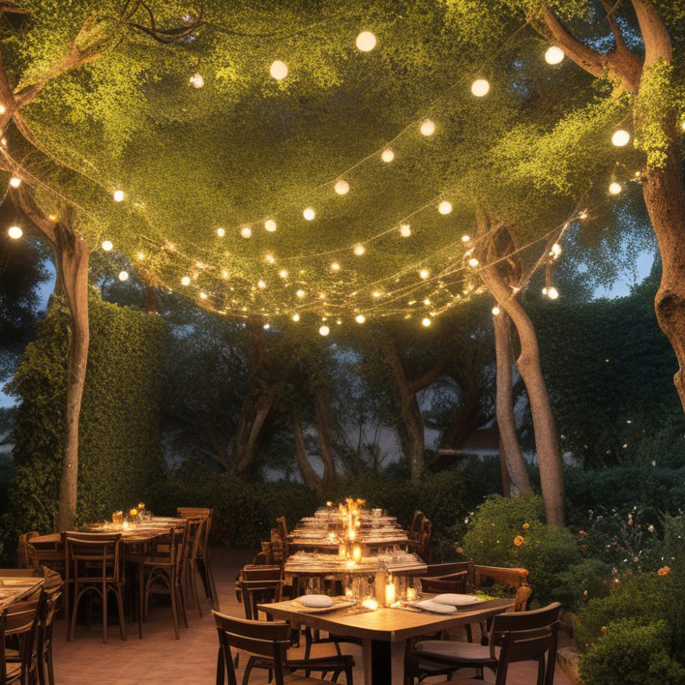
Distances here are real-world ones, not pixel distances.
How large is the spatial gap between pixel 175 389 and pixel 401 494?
5178 mm

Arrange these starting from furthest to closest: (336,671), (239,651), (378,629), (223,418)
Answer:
(223,418), (239,651), (336,671), (378,629)

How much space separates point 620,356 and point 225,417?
23.6 feet

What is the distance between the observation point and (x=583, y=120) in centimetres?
648

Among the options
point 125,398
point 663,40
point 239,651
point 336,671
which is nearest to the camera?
point 336,671

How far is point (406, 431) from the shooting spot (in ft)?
43.1

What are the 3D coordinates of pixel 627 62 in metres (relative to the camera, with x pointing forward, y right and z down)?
(5.00, 1.85, -1.81)

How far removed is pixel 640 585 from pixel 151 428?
883 centimetres

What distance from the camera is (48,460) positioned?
8.28 m

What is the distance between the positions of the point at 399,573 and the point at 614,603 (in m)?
1.40

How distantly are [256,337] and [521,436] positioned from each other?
17.1 feet

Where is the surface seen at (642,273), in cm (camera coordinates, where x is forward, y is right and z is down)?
(1216, 483, -110)

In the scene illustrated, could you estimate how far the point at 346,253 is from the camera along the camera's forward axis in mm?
10626

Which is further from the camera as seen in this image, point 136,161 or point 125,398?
point 125,398

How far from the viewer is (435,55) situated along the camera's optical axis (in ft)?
23.6

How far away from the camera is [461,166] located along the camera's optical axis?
831cm

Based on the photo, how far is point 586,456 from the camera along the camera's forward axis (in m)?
11.7

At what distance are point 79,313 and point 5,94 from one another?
11.5ft

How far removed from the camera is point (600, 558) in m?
7.22

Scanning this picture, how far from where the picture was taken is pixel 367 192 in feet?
31.3

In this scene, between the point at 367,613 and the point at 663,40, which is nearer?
the point at 367,613

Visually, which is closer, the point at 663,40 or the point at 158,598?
the point at 663,40

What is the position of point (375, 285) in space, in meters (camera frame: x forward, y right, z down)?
(10.61, 0.47, -0.80)
